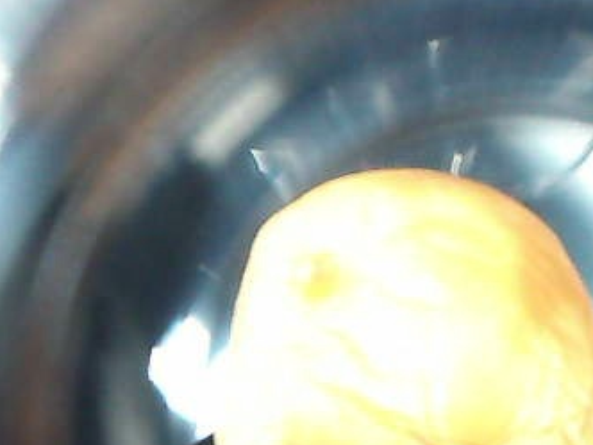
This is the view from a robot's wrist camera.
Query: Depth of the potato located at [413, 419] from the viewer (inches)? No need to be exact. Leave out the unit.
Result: 3
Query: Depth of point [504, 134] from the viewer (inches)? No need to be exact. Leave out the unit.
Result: 7
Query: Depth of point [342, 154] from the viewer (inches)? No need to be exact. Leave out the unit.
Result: 7
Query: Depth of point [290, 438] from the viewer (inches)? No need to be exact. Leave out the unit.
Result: 3
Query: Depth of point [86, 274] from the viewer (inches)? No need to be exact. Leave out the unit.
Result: 7
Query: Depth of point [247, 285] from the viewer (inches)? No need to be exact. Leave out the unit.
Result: 4
